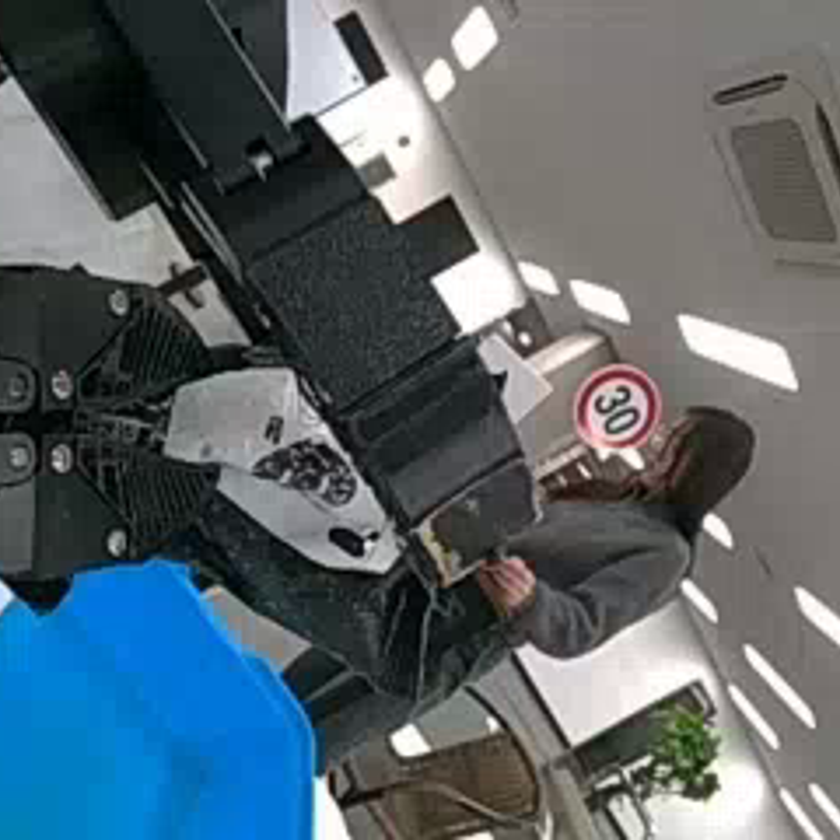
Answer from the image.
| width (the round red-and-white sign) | 0.4 m |
